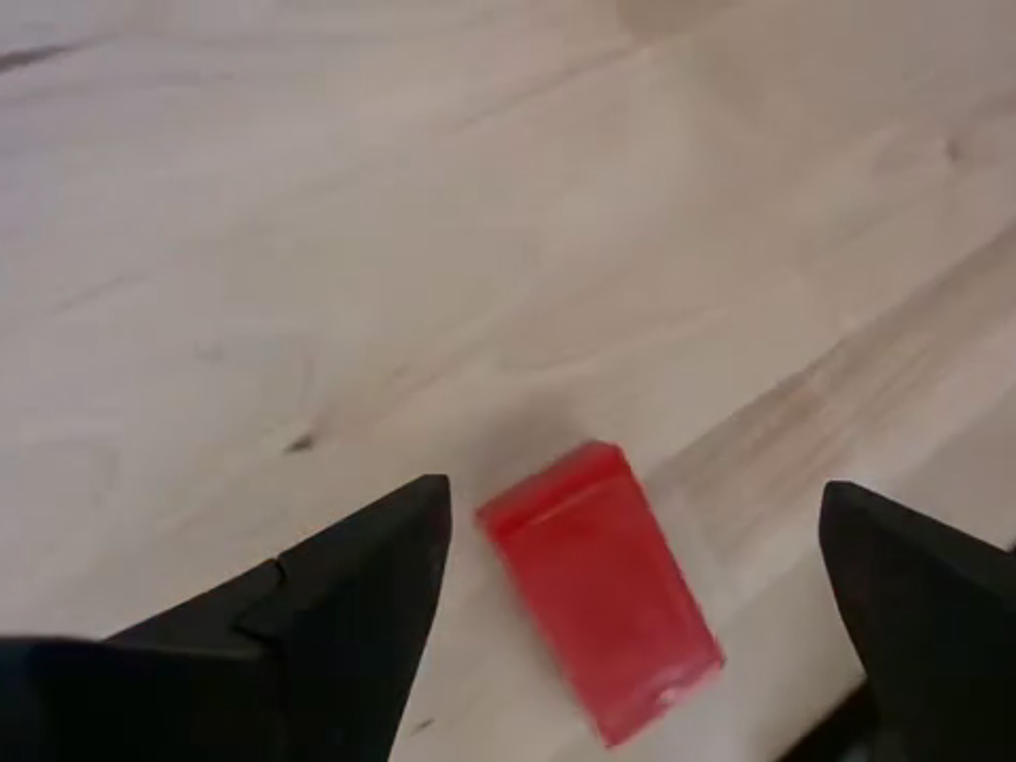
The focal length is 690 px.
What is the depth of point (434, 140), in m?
0.152
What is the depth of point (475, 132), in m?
0.155
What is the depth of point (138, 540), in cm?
13.4
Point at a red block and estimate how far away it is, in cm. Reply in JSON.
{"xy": [600, 587], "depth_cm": 15.2}
